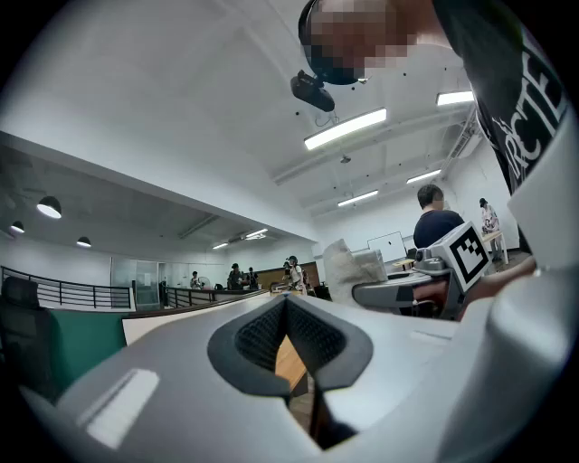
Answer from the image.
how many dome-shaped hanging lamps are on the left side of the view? Three
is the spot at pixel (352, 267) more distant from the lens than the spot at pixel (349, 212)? no
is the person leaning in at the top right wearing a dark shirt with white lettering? Yes, it has white letters
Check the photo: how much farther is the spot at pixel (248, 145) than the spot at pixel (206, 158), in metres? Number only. 0.73
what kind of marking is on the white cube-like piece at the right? Black and white square fiducial marker
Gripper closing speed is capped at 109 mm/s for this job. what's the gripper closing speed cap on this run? The gripper closing speed is capped at 109 mm/s.
